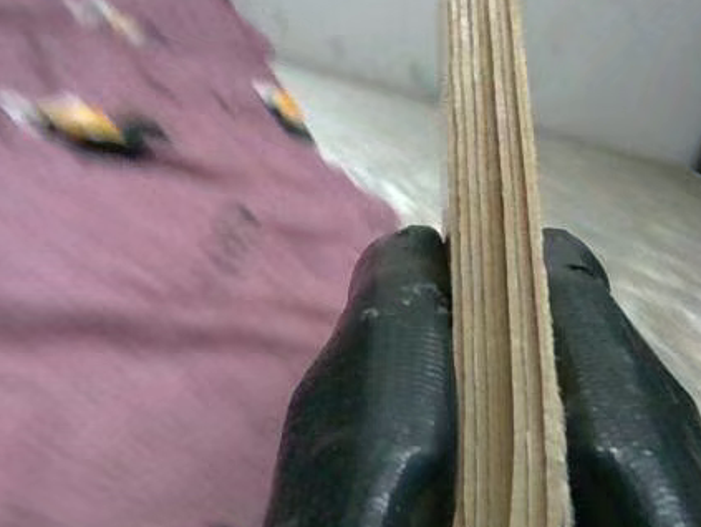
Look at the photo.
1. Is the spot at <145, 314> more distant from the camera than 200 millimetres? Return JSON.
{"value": true}
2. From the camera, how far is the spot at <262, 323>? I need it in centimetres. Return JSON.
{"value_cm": 33}
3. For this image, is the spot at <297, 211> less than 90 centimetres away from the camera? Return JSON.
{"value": true}
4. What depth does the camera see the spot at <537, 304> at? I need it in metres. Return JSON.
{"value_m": 0.06}
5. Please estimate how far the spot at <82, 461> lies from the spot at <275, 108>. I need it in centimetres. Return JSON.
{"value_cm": 58}
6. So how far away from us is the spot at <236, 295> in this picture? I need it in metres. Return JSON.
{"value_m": 0.35}
